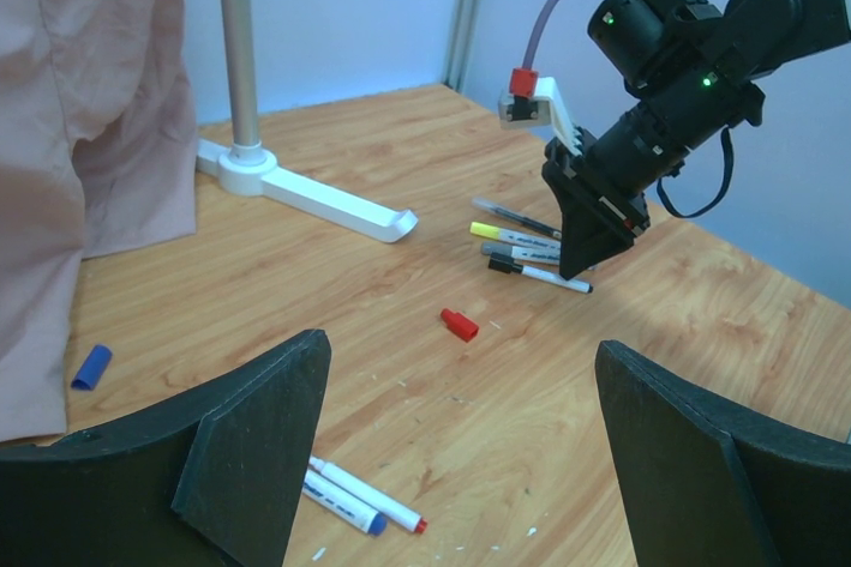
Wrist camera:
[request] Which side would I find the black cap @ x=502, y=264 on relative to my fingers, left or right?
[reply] Right.
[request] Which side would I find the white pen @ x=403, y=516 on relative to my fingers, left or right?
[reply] Left.
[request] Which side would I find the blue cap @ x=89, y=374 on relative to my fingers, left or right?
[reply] Left.
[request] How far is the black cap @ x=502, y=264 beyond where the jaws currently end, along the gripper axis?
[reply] Roughly 25.7 centimeters.
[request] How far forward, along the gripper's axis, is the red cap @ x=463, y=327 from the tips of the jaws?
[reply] Roughly 16.3 centimeters.
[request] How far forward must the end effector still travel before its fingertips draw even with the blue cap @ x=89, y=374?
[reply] Roughly 8.1 centimeters.
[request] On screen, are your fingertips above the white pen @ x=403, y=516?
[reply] Yes.
